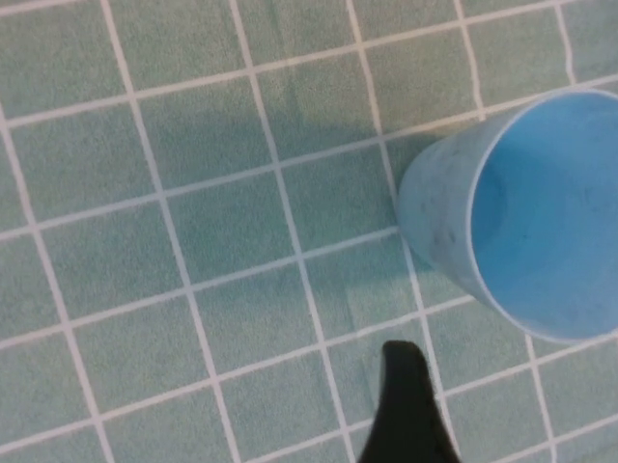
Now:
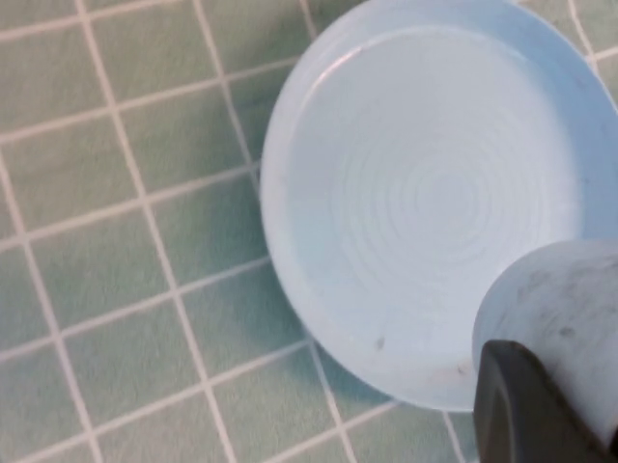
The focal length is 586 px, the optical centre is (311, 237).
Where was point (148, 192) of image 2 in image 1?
out of view
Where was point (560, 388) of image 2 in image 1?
on the gripper
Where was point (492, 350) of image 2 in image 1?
on the gripper
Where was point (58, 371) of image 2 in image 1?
out of view
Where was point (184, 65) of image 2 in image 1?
out of view
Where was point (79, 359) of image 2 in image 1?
out of view
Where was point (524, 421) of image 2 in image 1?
on the gripper
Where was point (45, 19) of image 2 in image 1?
out of view
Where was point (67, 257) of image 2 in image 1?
out of view
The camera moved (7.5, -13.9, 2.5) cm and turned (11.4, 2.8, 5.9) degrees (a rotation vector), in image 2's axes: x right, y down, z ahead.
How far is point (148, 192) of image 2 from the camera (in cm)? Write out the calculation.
Same point in image 1: out of view, so can't triangulate
Estimated depth ≈ 27.3 cm
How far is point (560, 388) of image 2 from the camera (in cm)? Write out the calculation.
Same point in image 1: it moves with the camera, so can't triangulate
Estimated depth ≈ 9.6 cm
